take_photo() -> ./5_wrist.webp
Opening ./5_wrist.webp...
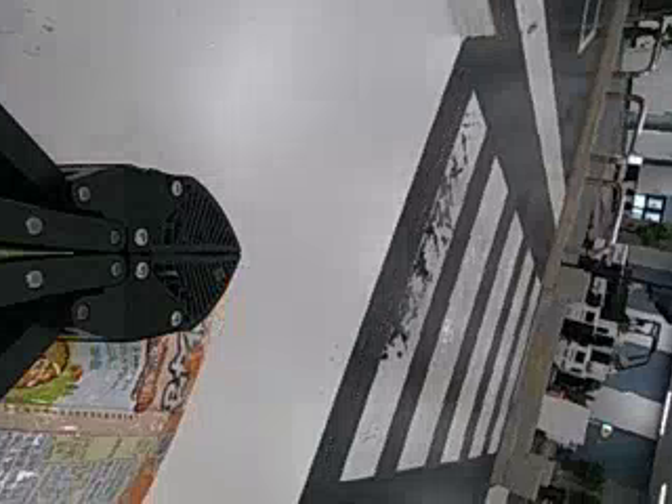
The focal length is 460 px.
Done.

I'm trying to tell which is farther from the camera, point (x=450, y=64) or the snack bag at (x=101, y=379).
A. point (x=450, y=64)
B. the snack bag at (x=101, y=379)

A.

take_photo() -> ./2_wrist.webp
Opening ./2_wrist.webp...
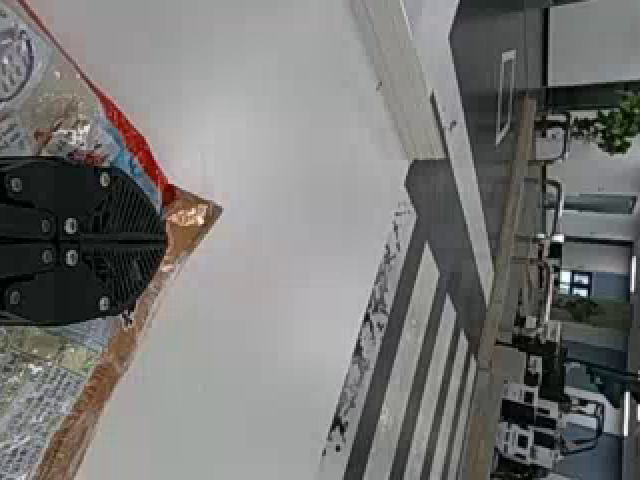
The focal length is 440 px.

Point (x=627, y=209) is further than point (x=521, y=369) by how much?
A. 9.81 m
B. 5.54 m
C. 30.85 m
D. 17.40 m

B.

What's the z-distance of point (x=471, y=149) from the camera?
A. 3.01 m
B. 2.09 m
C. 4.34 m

C.

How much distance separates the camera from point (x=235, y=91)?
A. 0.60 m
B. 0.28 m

B.

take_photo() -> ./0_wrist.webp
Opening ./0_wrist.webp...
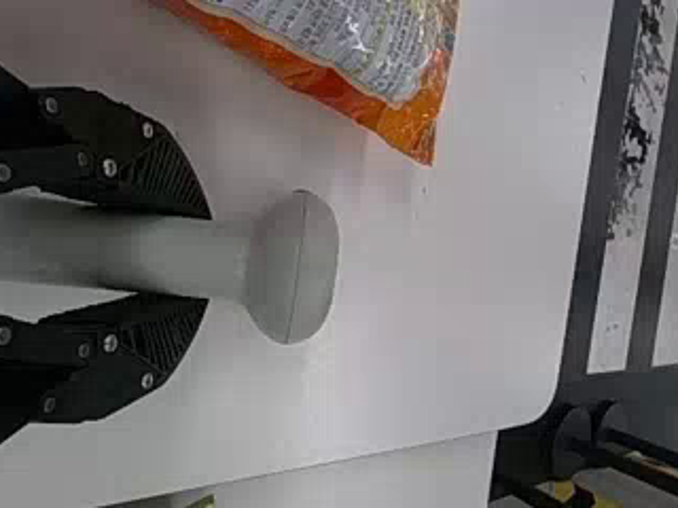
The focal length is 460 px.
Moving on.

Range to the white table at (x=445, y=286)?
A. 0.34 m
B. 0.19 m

A.

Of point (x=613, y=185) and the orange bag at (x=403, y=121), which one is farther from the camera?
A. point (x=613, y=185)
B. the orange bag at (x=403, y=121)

A.

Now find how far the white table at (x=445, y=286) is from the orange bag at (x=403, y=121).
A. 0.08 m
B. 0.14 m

B.

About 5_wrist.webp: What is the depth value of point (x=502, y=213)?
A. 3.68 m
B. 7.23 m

A.

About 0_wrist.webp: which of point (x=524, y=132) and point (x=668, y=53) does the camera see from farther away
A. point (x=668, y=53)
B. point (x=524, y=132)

A.

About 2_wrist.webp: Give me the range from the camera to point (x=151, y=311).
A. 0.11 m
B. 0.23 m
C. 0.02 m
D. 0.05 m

B.

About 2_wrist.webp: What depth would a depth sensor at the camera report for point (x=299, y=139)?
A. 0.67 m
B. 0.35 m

B.

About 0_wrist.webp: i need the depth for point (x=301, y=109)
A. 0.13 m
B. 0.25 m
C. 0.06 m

B.

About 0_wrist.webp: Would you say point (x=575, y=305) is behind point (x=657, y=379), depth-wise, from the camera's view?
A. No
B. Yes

A.

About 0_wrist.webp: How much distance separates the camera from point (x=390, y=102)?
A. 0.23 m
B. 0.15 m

A.

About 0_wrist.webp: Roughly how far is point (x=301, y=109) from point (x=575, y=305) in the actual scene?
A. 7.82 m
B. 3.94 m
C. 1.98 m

C.

